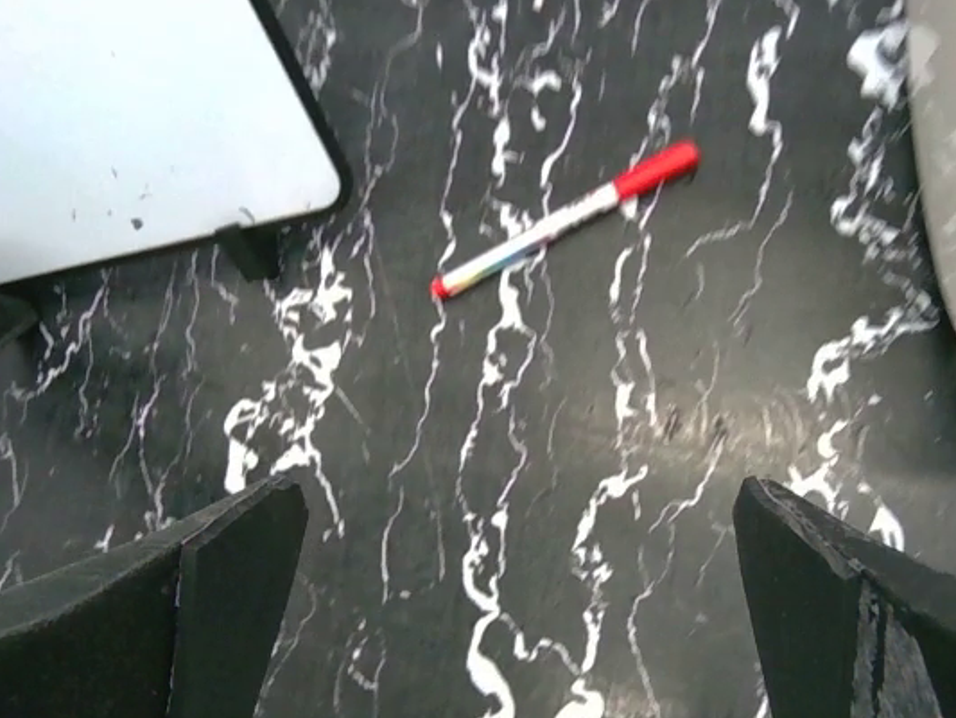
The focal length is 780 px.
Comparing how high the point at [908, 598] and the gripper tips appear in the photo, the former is lower.
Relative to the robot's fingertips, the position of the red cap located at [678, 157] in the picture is higher.
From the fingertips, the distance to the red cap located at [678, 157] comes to 10.2 inches.
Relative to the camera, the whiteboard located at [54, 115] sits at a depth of 12.5 inches.
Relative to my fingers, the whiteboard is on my left.
